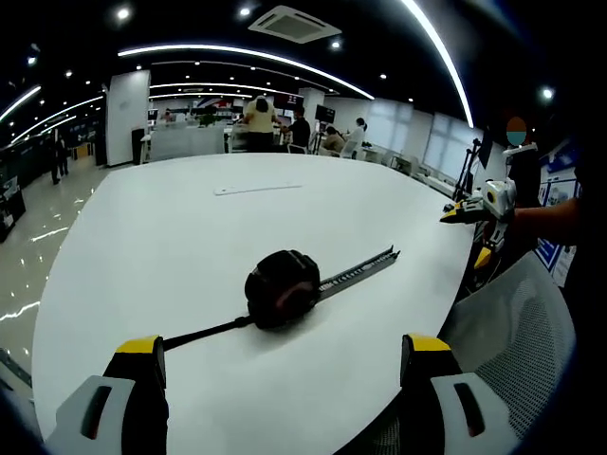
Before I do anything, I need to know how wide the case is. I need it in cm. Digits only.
8.4
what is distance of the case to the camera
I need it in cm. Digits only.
19.5
